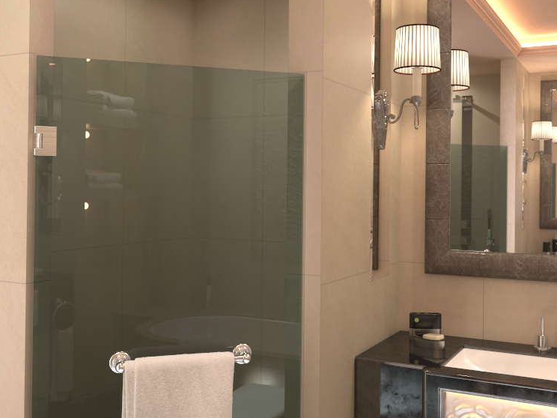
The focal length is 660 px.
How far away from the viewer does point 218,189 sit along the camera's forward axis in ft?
17.1

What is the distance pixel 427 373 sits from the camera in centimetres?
213

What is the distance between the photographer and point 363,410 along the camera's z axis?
2.29 meters

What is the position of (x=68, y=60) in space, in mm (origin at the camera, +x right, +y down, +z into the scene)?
(-1639, -1163, 5229)

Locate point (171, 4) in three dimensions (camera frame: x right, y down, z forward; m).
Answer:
(-0.55, -1.05, 3.38)

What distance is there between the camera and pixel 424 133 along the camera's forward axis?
267cm

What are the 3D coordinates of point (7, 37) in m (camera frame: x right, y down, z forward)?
(-0.76, -0.48, 1.88)

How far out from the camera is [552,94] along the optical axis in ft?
7.90

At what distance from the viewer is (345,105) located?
219cm

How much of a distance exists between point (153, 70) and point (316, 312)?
12.4ft

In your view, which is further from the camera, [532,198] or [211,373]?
[532,198]

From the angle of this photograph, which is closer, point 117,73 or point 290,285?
point 290,285

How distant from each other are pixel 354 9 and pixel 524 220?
3.33ft

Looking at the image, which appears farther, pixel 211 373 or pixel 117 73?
pixel 117 73

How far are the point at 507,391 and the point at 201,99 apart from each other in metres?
3.92

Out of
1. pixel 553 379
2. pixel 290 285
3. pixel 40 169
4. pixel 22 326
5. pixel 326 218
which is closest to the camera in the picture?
pixel 22 326

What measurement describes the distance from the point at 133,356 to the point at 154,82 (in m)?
2.14

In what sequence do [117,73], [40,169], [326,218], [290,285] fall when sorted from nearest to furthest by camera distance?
[326,218], [290,285], [40,169], [117,73]

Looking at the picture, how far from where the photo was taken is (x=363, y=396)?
2289mm

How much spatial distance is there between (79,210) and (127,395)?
3410mm

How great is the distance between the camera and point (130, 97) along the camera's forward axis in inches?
209

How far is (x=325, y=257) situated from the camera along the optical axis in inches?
81.8

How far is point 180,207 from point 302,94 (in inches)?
53.4
